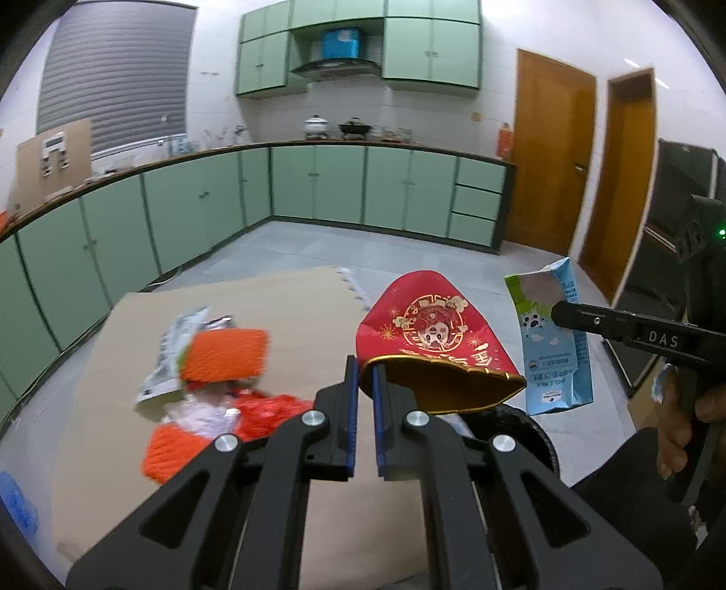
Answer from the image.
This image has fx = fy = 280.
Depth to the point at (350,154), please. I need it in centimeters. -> 207.9
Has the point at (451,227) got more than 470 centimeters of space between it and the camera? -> No
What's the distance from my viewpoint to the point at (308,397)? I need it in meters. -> 0.328
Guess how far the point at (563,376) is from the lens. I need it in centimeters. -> 16.1
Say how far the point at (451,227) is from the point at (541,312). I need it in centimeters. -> 214.3
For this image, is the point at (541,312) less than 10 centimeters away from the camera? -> No
